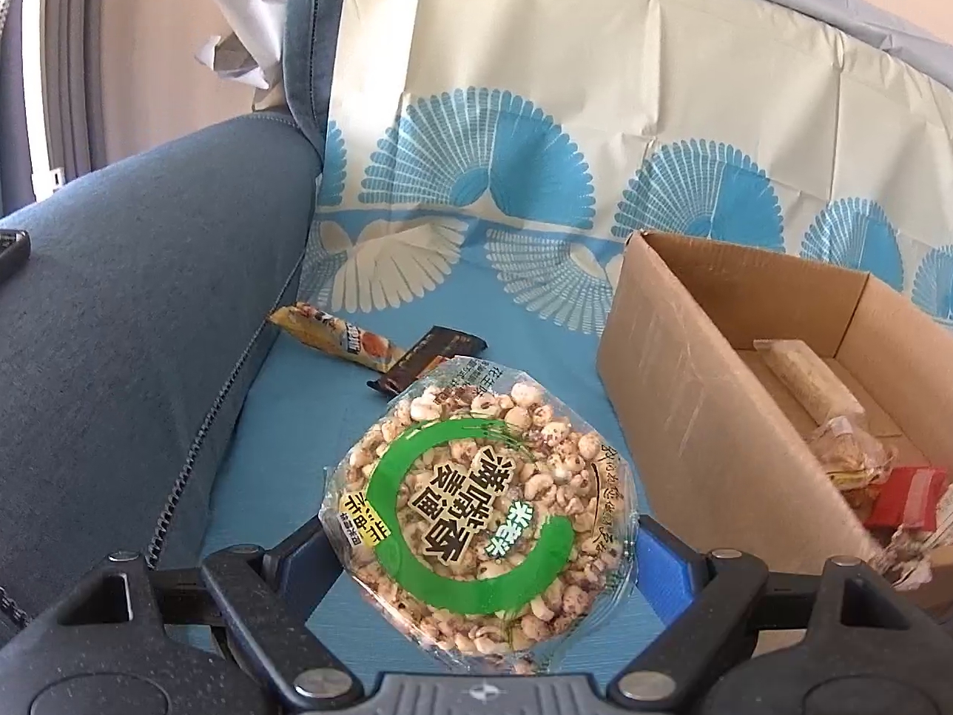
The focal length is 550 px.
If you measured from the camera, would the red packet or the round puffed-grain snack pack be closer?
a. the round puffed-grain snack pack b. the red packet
a. the round puffed-grain snack pack
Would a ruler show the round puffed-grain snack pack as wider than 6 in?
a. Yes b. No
b. No
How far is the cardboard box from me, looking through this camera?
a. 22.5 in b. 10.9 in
b. 10.9 in
